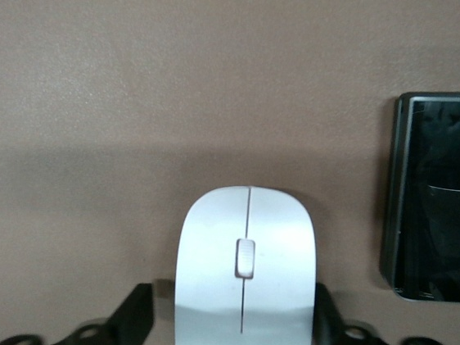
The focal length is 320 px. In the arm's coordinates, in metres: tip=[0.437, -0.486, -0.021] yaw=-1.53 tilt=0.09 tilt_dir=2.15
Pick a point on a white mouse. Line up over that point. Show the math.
White mouse: pixel (245, 274)
Where the gripper would land: (231, 307)
Error right in the picture ≈ 0.011 m
Error up in the picture ≈ 0.034 m
Picture right, in the arm's axes = (cos(yaw), sin(yaw)) = (cos(-1.53), sin(-1.53)) = (0.041, -0.999)
Picture up, in the arm's axes = (-sin(yaw), cos(yaw)) = (0.999, 0.041)
Move = error right × picture right + error up × picture up = 0.011 × (0.041, -0.999) + 0.034 × (0.999, 0.041) = (0.034, -0.010) m
Goal = tip + move = (0.437, -0.486) + (0.034, -0.010) = (0.471, -0.496) m
Distance to move = √(0.034² + (-0.010)²) = 0.035 m
Already lined up (within 0.02 m)? 0.035 ≥ 0.02, so no
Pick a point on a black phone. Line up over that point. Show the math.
Black phone: pixel (453, 200)
Where the gripper would land: (231, 307)
Error right in the picture ≈ 0.091 m
Error up in the picture ≈ 0.060 m
Picture right, in the arm's axes = (cos(yaw), sin(yaw)) = (cos(-1.53), sin(-1.53)) = (0.041, -0.999)
Picture up, in the arm's axes = (-sin(yaw), cos(yaw)) = (0.999, 0.041)
Move = error right × picture right + error up × picture up = 0.091 × (0.041, -0.999) + 0.060 × (0.999, 0.041) = (0.064, -0.088) m
Goal = tip + move = (0.437, -0.486) + (0.064, -0.088) = (0.501, -0.574) m
Distance to move = √(0.064² + (-0.088)²) = 0.109 m
Already lined up (within 0.02 m)? 0.109 ≥ 0.02, so no
